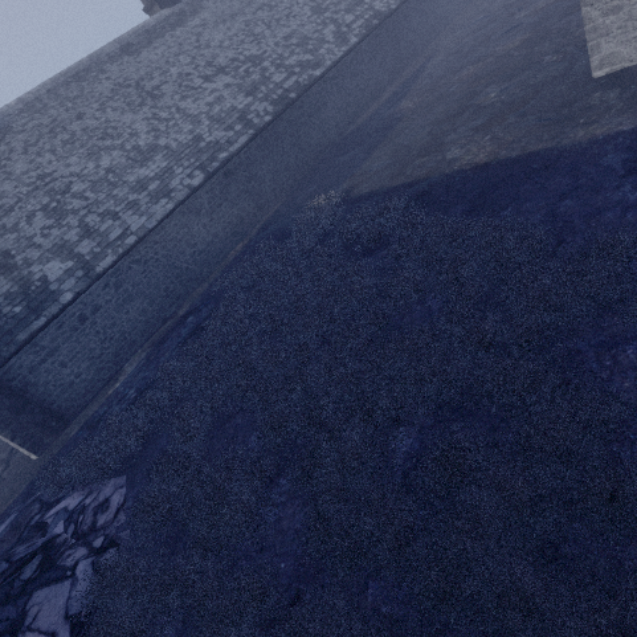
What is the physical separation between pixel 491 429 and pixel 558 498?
137 cm

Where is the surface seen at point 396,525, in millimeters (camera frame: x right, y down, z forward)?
(1027, 2706, 5330)

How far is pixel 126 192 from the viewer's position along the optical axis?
683 inches

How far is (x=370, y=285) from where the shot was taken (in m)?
9.84

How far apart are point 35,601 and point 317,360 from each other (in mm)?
7195

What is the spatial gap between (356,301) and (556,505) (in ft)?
19.7

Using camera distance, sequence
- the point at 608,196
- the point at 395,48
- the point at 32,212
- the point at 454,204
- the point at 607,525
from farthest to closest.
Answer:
the point at 395,48, the point at 32,212, the point at 454,204, the point at 608,196, the point at 607,525

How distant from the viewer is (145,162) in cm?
1816

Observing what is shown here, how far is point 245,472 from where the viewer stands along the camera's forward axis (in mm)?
7551

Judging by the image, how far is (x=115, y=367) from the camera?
1610 centimetres

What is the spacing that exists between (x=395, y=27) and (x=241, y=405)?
25346mm

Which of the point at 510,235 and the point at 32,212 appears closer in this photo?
the point at 510,235

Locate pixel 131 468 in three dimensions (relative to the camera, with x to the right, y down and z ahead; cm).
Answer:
(-460, 374, 1051)

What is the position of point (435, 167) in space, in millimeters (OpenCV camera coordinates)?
(3685, -4686, 13431)

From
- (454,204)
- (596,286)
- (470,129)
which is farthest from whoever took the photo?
(470,129)

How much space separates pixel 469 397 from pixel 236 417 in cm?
550

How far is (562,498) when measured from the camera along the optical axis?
172 inches

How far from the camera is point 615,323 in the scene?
19.5 feet

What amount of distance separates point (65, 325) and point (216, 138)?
9959 mm

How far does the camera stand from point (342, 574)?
5227mm

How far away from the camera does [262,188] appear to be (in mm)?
19940

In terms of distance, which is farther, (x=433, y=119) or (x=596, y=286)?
(x=433, y=119)

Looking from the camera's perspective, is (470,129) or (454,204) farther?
(470,129)
